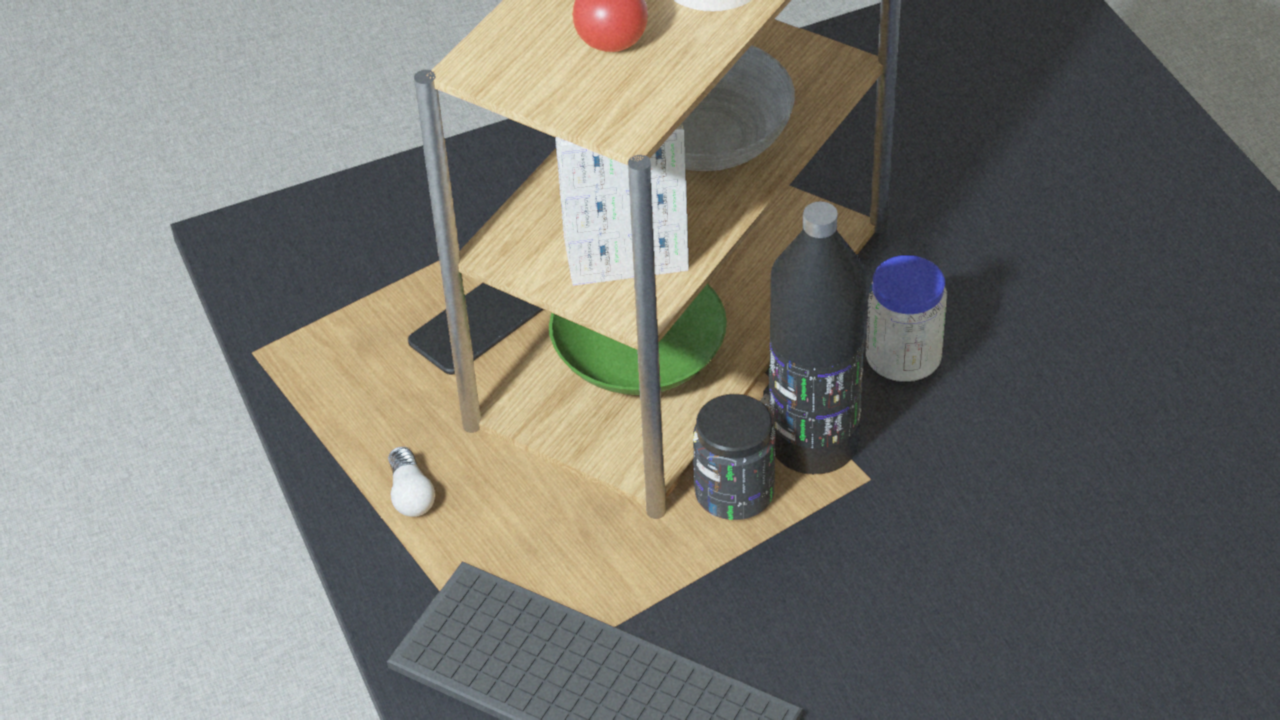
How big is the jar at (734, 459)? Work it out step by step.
Physical span: about 12.2 cm
Edges: (734, 394), (734, 519)
Span in pixels = 519 - 394 = 125 px
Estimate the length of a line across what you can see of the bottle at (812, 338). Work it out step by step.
Physical span: about 8.6 cm
Edges: (770, 338), (863, 338)
Span in pixels = 863 - 770 = 93 px
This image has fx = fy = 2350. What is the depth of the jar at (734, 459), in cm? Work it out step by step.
Depth = focal length * physical span / span in pixels = 2350 * 12.2 / 125 = 229.4 cm
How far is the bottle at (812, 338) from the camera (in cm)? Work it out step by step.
Depth = focal length * physical span / span in pixels = 2350 * 8.6 / 93 = 217.3 cm
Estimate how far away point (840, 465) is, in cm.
229.1
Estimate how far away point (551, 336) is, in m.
2.349
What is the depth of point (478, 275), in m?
2.168
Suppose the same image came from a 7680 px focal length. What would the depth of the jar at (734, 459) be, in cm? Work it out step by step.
Depth = focal length * physical span / span in pixels = 7680 * 12.2 / 125 = 749.6 cm
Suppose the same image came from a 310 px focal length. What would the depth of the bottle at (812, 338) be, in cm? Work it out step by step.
Depth = focal length * physical span / span in pixels = 310 * 8.6 / 93 = 28.7 cm
